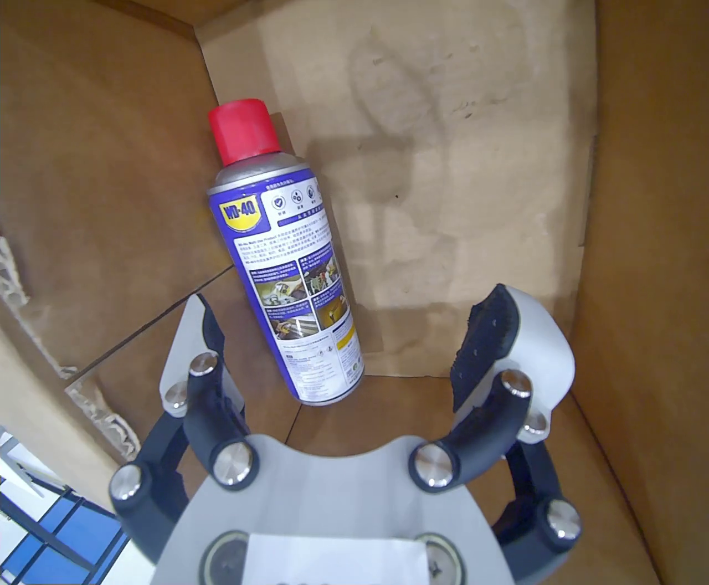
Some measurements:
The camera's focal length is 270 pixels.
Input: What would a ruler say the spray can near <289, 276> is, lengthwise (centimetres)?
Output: 19.2 cm
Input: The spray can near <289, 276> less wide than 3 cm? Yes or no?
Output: No
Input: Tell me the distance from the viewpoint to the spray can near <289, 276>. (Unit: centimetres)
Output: 14.7 cm
